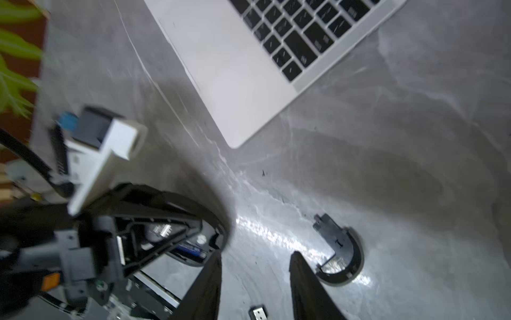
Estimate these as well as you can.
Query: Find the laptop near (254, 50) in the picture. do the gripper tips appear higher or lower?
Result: lower
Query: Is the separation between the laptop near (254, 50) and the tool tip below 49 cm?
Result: yes
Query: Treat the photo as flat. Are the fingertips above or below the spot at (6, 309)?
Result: above
